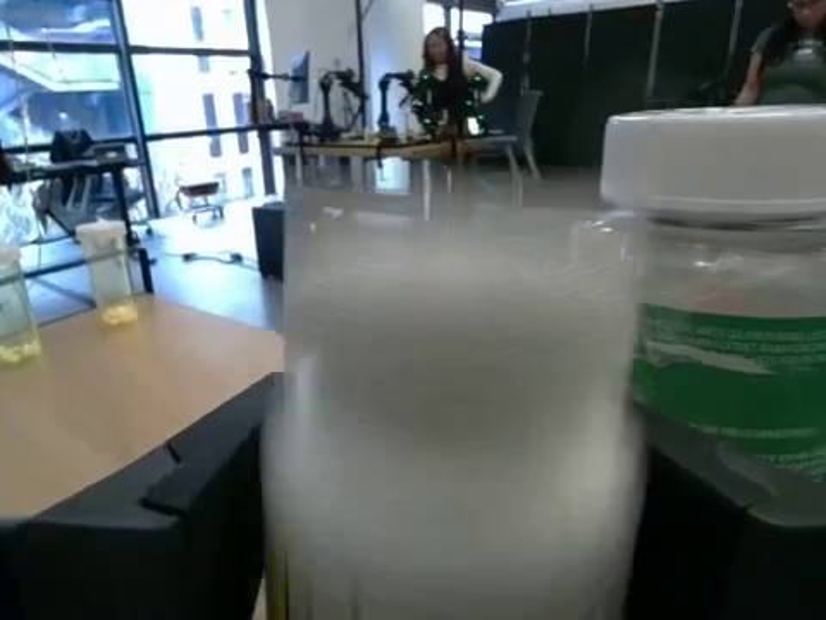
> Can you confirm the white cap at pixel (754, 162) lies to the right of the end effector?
yes
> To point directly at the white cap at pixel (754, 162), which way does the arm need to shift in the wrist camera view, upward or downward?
up
